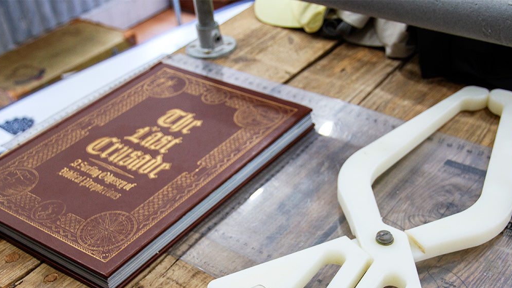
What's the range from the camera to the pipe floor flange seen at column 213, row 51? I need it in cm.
141.1
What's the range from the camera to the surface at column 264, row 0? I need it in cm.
151.7
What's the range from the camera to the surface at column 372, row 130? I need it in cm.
122.0
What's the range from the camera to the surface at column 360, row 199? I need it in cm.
107.4
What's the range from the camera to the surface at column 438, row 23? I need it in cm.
114.7
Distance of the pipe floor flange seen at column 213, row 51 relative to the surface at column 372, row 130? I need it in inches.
13.1
